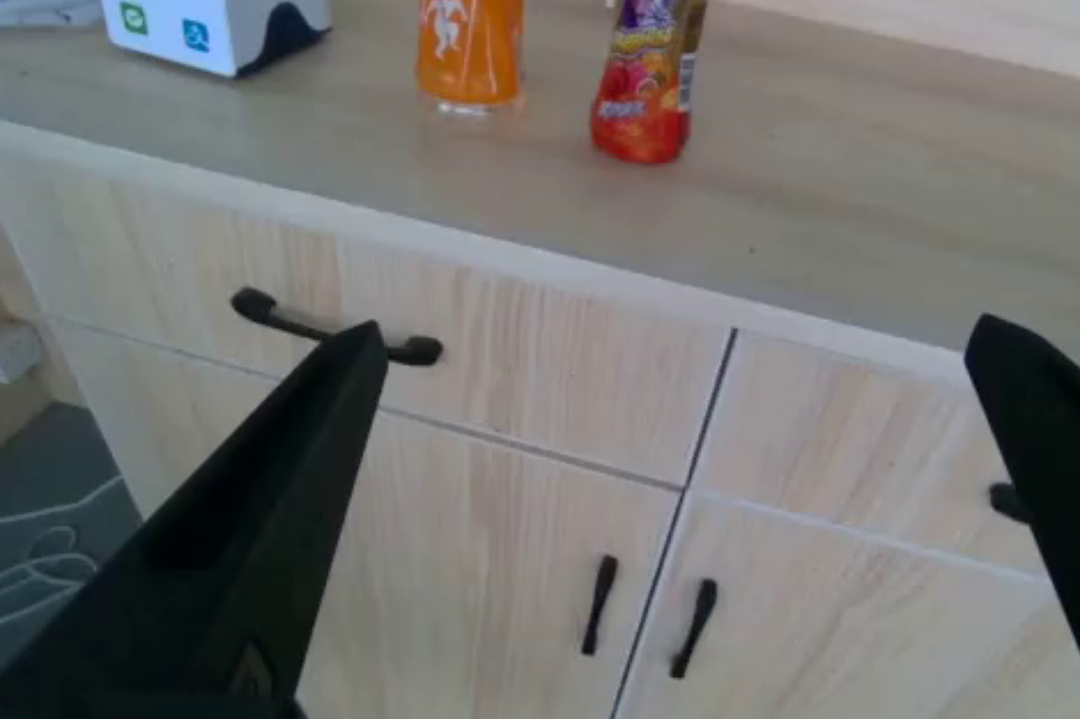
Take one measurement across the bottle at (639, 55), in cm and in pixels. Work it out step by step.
Actual size ≈ 4.8 cm
Endpoints: (610, 51), (692, 64)
Apparent size = √((692 - 610)² + (64 - 51)²) = 83 px
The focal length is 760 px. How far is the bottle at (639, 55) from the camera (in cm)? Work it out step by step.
Distance from the camera = focal length × actual size / apparent size = 760 × 4.8 / 83 = 44.0 cm
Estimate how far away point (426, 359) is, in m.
0.452
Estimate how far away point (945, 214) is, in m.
0.492
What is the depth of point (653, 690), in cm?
70.4
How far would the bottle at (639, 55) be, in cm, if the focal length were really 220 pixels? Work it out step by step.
Distance from the camera = focal length × actual size / apparent size = 220 × 4.8 / 83 = 12.7 cm
